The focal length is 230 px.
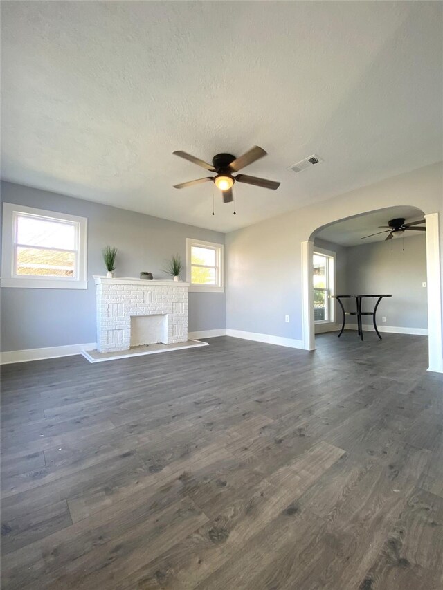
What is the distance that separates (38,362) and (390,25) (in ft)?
16.0

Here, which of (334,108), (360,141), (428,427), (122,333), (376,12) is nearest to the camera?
(376,12)

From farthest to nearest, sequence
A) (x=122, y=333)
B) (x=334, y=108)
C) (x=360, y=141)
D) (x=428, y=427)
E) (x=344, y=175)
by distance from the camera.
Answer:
(x=122, y=333) > (x=344, y=175) > (x=360, y=141) > (x=334, y=108) > (x=428, y=427)

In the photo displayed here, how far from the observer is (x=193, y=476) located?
1185 millimetres

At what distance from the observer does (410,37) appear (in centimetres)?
150

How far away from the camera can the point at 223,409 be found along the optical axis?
1.90 metres

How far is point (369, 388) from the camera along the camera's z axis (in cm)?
236

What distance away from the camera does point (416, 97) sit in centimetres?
192

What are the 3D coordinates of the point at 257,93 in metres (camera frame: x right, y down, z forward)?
(0.29, -1.64, 1.89)

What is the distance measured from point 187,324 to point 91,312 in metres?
1.88

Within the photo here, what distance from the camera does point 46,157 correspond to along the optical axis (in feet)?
9.00

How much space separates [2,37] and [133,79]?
79cm

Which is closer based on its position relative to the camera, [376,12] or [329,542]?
[329,542]

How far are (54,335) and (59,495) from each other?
321cm

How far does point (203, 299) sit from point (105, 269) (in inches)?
86.3

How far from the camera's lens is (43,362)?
335 centimetres

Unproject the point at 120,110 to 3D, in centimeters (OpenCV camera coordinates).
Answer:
(-89, -163, 205)

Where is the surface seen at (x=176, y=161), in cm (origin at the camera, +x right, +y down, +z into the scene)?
(-54, -160, 280)

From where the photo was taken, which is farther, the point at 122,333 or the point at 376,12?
the point at 122,333

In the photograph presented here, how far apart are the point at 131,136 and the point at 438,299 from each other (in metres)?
3.88

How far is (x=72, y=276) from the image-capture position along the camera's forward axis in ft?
12.7

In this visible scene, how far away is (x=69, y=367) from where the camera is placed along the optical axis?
121 inches

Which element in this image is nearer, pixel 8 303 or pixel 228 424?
pixel 228 424
